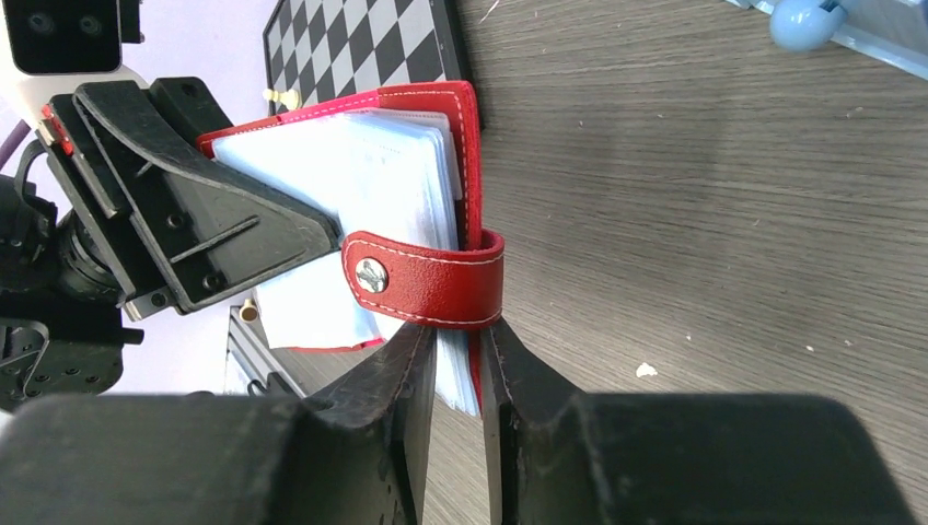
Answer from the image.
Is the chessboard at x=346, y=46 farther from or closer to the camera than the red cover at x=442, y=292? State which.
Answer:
farther
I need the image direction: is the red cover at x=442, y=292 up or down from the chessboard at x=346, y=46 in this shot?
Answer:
down
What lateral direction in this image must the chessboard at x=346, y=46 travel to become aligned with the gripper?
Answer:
right
